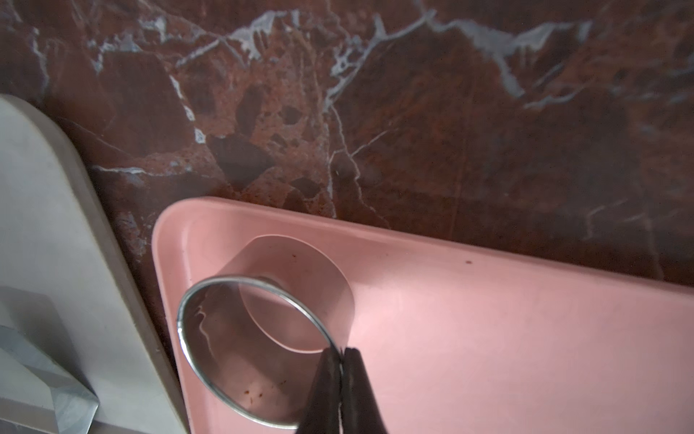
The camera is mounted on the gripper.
### Tell me how far into the scene the surface at (339, 18) sits, measured from the camera. Tell me briefly.
Looks like 84 mm.

### Give me the direct distance from the surface at (339, 18) to the surface at (393, 116). Tell me briefly.
About 36 mm, straight-line.

### Between the surface at (578, 210) and the surface at (471, 374), which is nearer the lens? Answer in a sentence.
The surface at (578, 210) is nearer.

### I'd like to know which is nearer the camera: the surface at (393, 116) or the surface at (504, 406). Answer in a sentence.
The nearer one is the surface at (393, 116).

### Depth estimate for the surface at (210, 217), please. Tell me briefly.
Around 119 mm.

### Let me know the depth of the surface at (301, 188). Tell me briefly.
Somewhere near 108 mm.

### How much distance lies between the surface at (210, 217) and the surface at (578, 210), point to point? Answer in a sentence.
They're about 152 mm apart.

